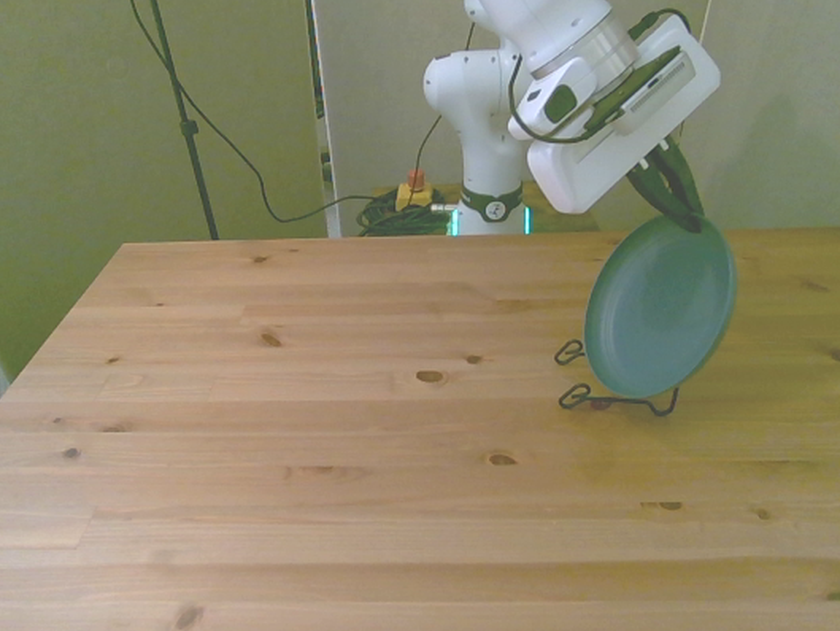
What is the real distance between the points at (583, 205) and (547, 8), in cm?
17.0
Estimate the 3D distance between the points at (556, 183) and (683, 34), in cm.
18.2
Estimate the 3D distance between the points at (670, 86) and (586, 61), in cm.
10.1
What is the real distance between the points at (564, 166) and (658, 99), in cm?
11.1
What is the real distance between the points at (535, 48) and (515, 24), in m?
0.027
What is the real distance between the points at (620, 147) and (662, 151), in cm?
5.0
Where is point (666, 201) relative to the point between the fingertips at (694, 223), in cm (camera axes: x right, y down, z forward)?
-3.8, -1.9, -2.3
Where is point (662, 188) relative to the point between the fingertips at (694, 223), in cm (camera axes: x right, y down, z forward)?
-4.2, -3.1, -2.5
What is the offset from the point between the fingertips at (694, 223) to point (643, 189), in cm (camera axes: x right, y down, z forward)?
-5.5, -3.1, -1.2
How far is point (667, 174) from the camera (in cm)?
59.1
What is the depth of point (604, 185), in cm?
56.6
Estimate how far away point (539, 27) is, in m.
0.524
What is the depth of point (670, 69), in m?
0.570
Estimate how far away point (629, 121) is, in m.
0.564
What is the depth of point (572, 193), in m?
0.558
